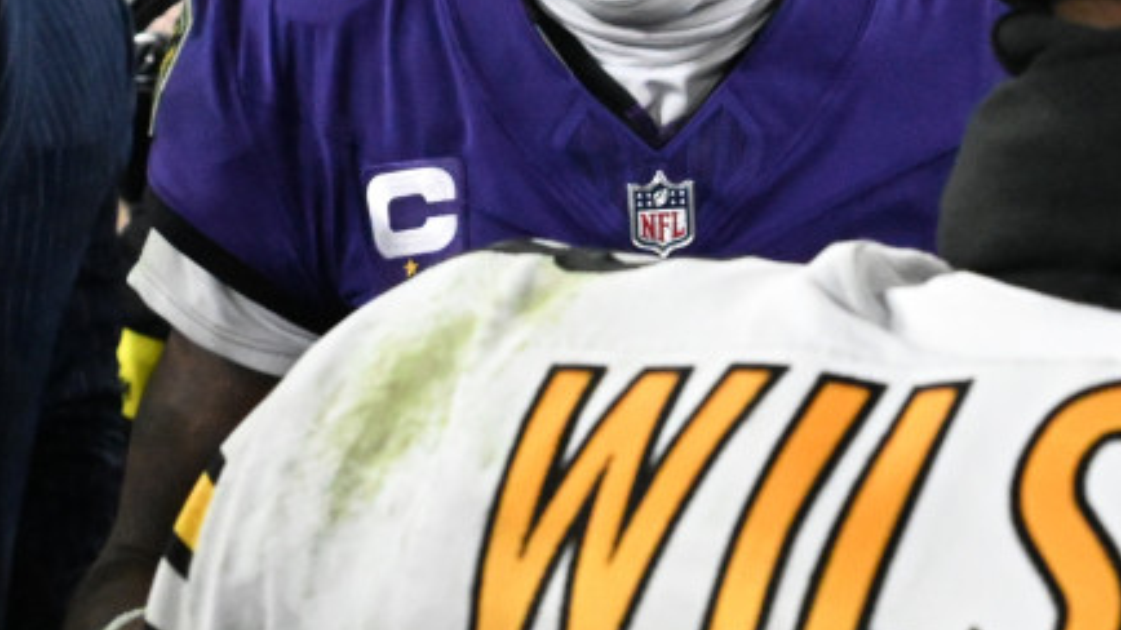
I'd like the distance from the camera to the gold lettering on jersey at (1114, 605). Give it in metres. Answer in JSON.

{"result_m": 1.075}

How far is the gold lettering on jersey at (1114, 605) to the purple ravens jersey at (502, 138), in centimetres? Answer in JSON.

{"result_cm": 98.2}

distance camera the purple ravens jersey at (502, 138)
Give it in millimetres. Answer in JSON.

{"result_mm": 2034}

